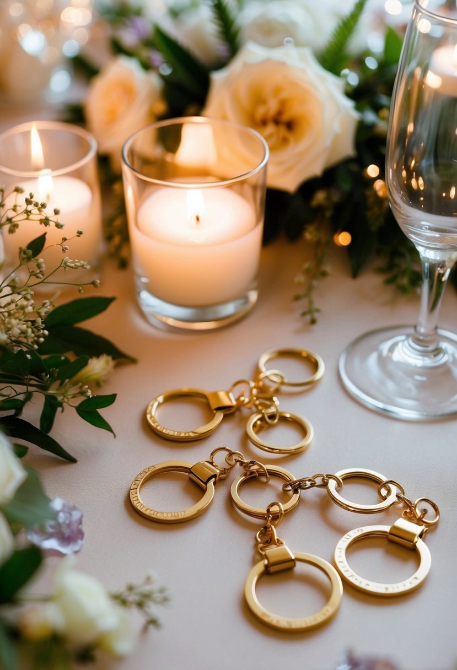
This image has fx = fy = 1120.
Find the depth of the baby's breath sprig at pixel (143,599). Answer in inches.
I'd estimate 15.7 inches.

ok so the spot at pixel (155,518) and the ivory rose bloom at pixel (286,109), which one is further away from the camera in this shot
The ivory rose bloom at pixel (286,109) is the more distant one.

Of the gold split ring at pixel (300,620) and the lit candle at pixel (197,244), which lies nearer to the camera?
The closer one is the gold split ring.

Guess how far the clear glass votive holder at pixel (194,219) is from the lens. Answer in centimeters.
The camera is 51.4 centimeters from the clear glass votive holder at pixel (194,219).

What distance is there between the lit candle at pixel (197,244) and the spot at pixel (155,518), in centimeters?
~13.6 centimeters

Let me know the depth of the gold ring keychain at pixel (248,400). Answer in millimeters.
489 millimeters from the camera.

